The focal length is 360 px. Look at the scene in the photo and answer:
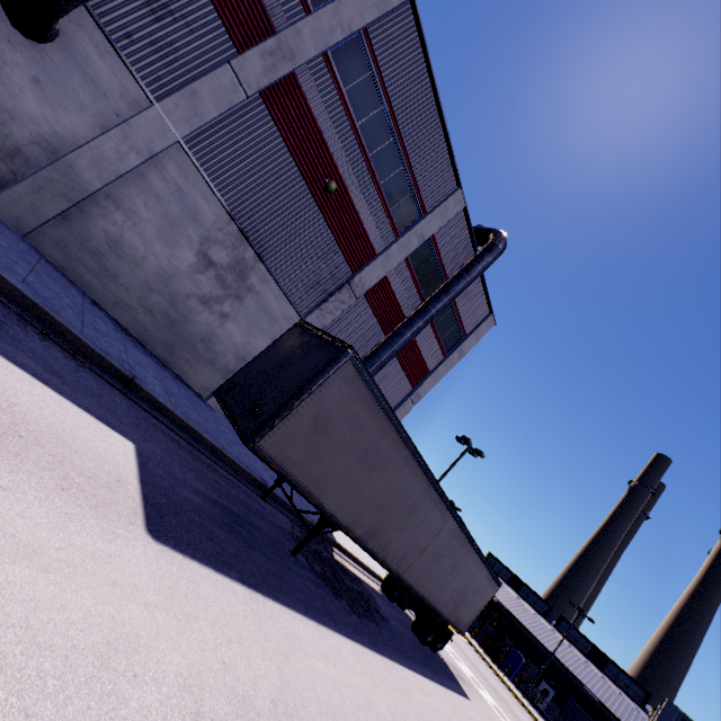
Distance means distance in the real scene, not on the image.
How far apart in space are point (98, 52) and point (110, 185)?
121 inches

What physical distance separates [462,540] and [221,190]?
47.7ft

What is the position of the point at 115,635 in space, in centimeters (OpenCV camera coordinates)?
(-198, 223, 292)

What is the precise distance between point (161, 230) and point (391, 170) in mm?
9338

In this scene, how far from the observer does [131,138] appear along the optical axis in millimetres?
9867

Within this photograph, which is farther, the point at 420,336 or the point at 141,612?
the point at 420,336

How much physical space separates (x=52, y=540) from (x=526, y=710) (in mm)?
41736

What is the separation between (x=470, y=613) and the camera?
15492 mm

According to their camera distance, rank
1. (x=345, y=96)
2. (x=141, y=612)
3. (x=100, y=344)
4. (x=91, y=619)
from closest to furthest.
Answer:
(x=91, y=619) < (x=141, y=612) < (x=100, y=344) < (x=345, y=96)

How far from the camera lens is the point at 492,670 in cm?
3225

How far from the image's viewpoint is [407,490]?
10125mm

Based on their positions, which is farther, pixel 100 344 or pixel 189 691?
pixel 100 344

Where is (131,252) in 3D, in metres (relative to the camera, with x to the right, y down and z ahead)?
(-6.95, -3.26, 10.92)

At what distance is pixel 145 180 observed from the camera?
1053 centimetres

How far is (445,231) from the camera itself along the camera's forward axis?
1791 cm

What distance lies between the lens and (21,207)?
9.13 m

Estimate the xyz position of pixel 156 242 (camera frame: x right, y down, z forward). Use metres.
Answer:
(-6.35, -3.66, 11.20)

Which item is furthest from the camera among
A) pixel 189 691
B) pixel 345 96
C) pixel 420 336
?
pixel 420 336

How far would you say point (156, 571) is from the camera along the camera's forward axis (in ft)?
13.0

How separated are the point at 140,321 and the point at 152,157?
4.91 m

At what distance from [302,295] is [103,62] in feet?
27.9

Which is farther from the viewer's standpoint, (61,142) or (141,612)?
(61,142)

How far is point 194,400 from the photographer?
11.8 meters
